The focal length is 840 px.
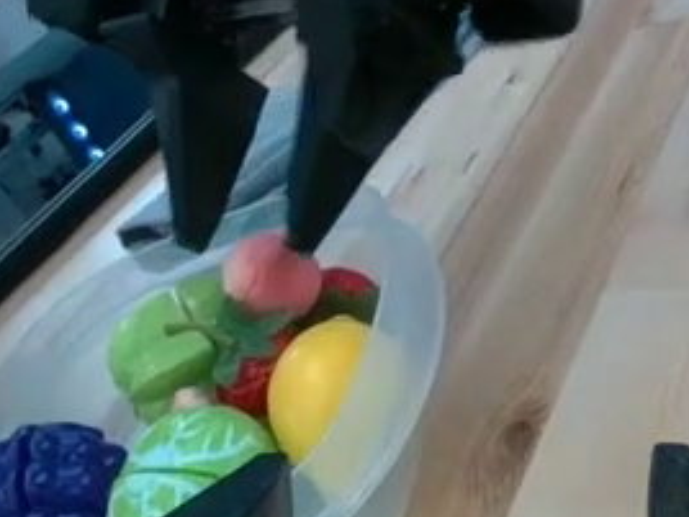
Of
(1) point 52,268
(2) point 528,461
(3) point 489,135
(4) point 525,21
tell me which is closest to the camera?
(2) point 528,461

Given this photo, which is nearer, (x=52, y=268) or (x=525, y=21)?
(x=525, y=21)

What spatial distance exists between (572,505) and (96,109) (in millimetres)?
3455

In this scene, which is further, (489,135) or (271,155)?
(271,155)

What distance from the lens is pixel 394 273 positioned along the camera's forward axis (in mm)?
260

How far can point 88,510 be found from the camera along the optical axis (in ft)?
0.85

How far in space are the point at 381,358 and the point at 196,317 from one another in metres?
0.09

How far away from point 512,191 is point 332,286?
11.4 cm

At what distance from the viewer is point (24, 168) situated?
3527 millimetres

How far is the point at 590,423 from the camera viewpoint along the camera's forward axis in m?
0.24

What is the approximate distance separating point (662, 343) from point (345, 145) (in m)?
0.11

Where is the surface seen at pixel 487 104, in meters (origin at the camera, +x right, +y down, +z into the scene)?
(0.076, -0.080, 0.444)

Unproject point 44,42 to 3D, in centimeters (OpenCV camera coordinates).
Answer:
(-116.1, -83.2, 339.7)

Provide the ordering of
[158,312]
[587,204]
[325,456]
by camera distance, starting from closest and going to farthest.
[325,456]
[158,312]
[587,204]

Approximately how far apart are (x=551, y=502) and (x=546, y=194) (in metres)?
0.16

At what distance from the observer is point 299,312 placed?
0.28 m

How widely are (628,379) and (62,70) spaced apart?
344.9 centimetres

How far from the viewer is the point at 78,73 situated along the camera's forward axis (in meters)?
3.42

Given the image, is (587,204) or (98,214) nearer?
(587,204)

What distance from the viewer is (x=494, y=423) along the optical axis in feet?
0.84

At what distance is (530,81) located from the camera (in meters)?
0.44

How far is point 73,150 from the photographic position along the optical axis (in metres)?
3.47

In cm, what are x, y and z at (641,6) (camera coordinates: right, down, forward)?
(16.0, -13.4, 45.2)
